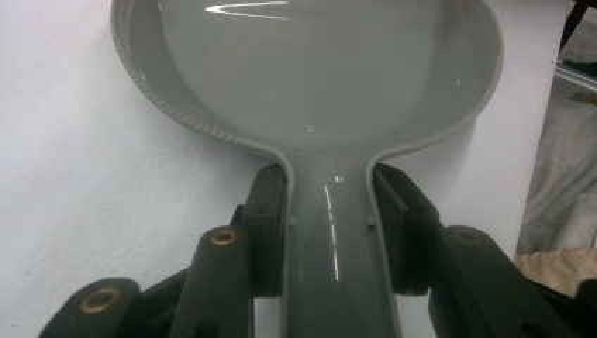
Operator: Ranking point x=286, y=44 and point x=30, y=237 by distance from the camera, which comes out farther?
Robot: point x=286, y=44
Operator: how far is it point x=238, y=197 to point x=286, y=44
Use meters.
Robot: 0.094m
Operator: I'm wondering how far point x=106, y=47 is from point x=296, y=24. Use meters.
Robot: 0.104m
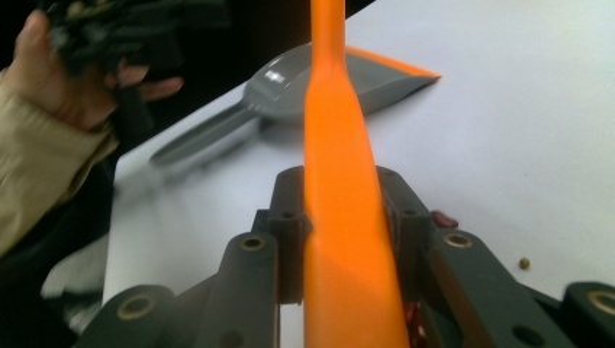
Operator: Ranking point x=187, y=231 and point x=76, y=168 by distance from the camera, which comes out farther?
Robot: point x=76, y=168
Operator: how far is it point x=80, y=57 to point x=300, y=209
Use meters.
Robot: 0.201m
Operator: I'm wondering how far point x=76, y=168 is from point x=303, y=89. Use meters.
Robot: 0.247m
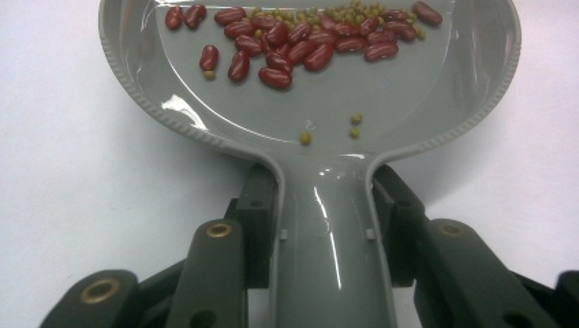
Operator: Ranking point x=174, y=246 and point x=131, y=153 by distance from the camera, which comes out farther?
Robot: point x=131, y=153
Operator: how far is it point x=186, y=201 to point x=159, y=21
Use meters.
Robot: 0.108m
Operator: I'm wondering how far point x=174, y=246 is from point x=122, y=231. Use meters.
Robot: 0.022m
